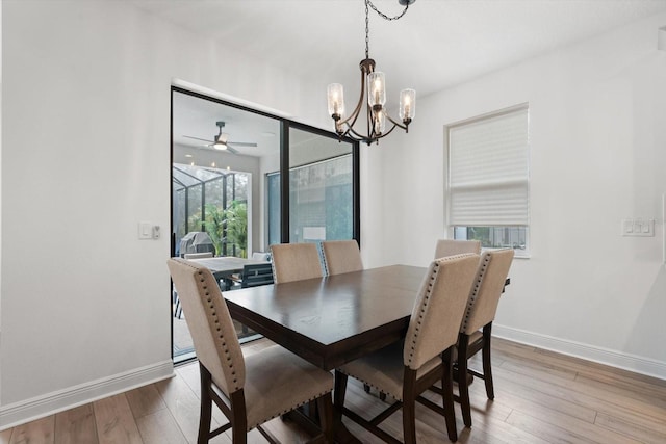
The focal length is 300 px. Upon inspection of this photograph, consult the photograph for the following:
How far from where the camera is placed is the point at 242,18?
224cm

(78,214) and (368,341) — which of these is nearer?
(368,341)

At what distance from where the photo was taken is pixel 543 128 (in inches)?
109

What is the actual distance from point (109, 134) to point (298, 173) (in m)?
1.76

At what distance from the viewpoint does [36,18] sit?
179 cm

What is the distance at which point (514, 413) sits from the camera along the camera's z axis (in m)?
1.78

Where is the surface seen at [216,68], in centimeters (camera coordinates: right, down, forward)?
(-99, -131, 253)

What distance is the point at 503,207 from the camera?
3.07m

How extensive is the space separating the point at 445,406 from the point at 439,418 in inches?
12.2

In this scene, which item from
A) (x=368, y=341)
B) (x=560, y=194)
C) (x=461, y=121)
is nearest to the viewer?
(x=368, y=341)

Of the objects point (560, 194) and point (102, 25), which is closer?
point (102, 25)

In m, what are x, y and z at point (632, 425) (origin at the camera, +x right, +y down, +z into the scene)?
(1.68, 1.14, 1.66)

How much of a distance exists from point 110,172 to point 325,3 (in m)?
1.89

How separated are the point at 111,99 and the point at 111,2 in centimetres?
66

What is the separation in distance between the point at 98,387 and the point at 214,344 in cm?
157

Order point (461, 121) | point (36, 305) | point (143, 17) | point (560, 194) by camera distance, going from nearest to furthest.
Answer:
point (36, 305), point (143, 17), point (560, 194), point (461, 121)

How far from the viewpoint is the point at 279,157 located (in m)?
3.25

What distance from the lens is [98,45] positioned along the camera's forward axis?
1.98 meters

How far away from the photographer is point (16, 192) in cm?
172

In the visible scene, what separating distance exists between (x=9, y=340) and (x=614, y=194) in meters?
4.29

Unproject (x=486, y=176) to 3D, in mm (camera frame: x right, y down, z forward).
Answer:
(1653, -493, 3199)

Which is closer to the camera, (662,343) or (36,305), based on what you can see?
(36,305)

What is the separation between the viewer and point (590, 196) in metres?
2.53
